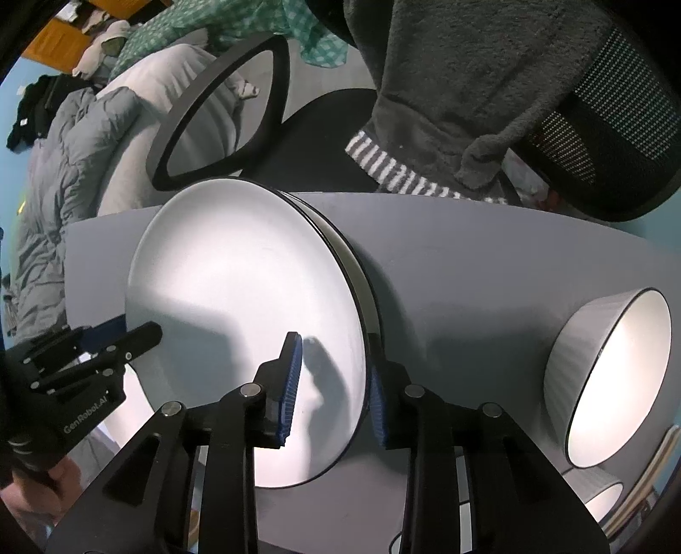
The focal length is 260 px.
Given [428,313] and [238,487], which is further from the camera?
[428,313]

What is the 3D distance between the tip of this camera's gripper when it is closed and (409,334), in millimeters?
46

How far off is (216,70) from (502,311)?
40.1cm

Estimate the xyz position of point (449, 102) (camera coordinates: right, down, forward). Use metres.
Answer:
(0.141, -0.205, 0.237)

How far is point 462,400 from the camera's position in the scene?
5.34 inches

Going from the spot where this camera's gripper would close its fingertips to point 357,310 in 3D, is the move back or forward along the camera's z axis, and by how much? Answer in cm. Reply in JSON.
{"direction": "back", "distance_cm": 2.4}

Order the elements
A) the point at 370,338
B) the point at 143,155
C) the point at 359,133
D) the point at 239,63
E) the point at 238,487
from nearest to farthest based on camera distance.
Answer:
the point at 238,487
the point at 370,338
the point at 239,63
the point at 359,133
the point at 143,155

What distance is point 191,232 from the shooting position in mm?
145

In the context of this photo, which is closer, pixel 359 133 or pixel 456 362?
pixel 456 362

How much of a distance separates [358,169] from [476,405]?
323mm

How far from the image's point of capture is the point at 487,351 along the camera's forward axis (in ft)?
0.432

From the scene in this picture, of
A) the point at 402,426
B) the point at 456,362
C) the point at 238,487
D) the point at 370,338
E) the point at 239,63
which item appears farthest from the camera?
the point at 239,63

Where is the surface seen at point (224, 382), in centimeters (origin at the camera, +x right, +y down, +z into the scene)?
(-6.6, 6.6, 14.7)

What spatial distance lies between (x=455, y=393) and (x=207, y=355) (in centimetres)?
15.8

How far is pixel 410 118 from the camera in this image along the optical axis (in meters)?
0.303

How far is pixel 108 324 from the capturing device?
135mm

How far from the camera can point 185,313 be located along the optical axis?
0.516 feet

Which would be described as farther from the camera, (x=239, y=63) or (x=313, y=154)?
(x=313, y=154)

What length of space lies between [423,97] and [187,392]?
0.388 m

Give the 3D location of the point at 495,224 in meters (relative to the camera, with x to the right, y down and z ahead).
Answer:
(0.095, -0.030, 0.128)

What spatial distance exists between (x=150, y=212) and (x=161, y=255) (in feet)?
0.248

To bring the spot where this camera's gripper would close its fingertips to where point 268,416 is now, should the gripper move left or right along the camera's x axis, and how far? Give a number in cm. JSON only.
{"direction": "left", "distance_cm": 1.9}

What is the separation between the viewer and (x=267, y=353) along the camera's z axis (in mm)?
142

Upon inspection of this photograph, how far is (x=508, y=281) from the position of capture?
12.7cm

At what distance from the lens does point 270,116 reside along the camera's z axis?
14.72 inches

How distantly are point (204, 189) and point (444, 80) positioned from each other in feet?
0.899

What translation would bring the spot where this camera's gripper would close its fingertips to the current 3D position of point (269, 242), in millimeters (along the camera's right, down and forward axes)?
(-32, -54, 4)
